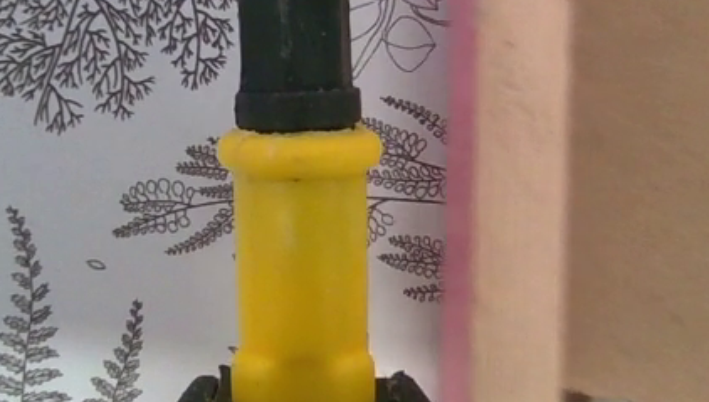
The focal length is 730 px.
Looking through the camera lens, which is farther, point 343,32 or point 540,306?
point 540,306

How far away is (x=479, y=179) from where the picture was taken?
13.4 cm

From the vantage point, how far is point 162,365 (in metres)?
0.133

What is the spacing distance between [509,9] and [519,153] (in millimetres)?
26

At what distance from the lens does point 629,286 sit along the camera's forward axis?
14.4 cm

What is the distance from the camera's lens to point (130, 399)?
0.132 m

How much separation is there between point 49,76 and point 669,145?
116mm

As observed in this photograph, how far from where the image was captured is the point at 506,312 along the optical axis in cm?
13.6

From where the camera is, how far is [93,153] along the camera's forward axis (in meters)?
0.127

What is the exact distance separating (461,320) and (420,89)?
0.043 m

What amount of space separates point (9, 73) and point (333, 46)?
0.239 ft

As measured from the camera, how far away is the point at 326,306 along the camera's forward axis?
8.0 cm

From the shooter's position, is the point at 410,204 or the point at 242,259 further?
the point at 410,204

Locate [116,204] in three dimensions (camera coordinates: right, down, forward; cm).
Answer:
(-4.3, 0.1, 12.9)

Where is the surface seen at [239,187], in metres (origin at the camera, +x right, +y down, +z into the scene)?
(-0.013, -0.002, 0.082)

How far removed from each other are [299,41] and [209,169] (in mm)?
55

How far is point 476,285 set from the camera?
0.136m

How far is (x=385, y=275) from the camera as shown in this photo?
0.136 m

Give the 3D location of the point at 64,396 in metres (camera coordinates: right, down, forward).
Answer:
(-0.053, 0.036, 0.131)

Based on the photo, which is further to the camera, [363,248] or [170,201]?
[170,201]

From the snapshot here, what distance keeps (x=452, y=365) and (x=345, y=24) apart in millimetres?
77
